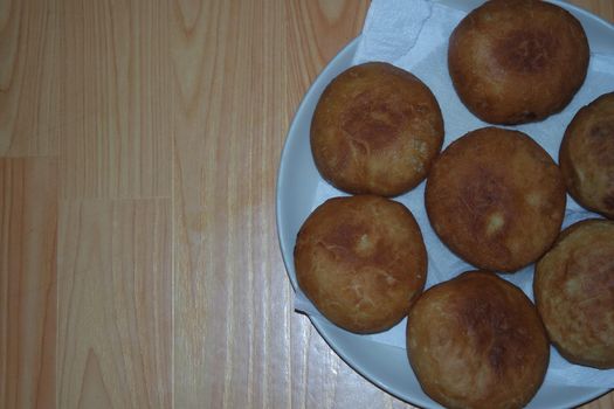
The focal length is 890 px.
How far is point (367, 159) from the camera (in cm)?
55.1
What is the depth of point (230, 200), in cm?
61.7
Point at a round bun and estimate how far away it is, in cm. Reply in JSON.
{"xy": [496, 199], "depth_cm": 54.2}
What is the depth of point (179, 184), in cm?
62.3
